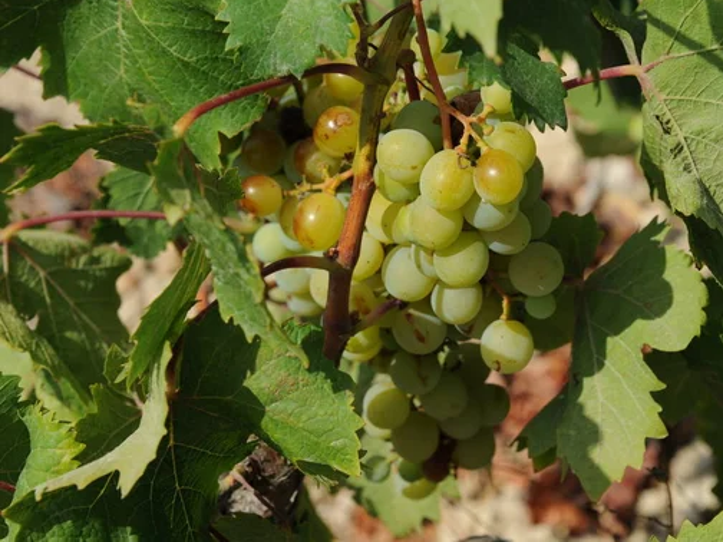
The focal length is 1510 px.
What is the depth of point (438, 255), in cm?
46.3
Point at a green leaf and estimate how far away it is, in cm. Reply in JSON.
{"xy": [217, 241], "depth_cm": 39.6}
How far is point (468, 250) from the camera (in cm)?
46.2
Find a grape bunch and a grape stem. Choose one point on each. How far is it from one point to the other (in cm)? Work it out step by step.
Grape bunch: at (413, 255), depth ≈ 47.4 cm
Grape stem: at (267, 86), depth ≈ 45.1 cm
Offset across the image ≈ 6.6 cm
Depth offset = 47.4 − 45.1 = 2.3 cm
Distance = √(offset across the image² + depth offset²) = √(6.6² + 2.3²) = 7.0 cm
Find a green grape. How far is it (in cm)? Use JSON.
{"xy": [446, 181], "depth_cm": 43.5}
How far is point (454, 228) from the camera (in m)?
0.451
